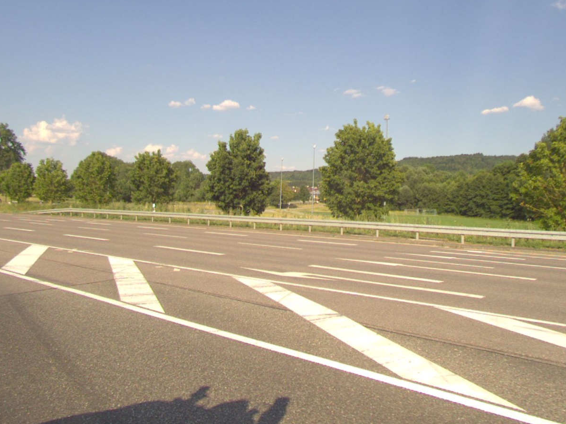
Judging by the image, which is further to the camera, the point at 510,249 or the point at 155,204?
the point at 155,204

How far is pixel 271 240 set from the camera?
15.7 metres

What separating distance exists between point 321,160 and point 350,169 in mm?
2426

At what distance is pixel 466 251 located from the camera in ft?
48.9

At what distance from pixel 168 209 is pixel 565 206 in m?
24.6

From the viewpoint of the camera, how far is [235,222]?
27414mm

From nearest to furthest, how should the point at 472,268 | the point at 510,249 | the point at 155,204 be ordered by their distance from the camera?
the point at 472,268
the point at 510,249
the point at 155,204

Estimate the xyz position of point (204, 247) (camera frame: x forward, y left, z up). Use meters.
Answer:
(12.59, 2.08, -0.90)

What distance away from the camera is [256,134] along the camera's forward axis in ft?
153

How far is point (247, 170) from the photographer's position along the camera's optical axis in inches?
1795

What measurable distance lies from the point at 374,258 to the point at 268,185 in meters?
39.1

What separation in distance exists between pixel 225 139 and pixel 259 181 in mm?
5305

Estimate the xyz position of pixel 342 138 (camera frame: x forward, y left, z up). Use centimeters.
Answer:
(4043, -512, 611)

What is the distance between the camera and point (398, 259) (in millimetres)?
11329

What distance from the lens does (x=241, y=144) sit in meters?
45.5

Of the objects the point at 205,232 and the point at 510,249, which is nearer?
the point at 510,249

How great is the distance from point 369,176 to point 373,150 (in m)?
2.52

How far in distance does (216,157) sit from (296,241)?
32.5m

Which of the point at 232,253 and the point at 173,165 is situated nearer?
the point at 232,253

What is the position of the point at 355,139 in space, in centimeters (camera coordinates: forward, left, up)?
(3637, -557, 542)

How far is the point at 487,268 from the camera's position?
10.1 meters

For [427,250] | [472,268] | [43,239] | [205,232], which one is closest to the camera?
[472,268]

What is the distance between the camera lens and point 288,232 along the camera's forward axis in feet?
69.5
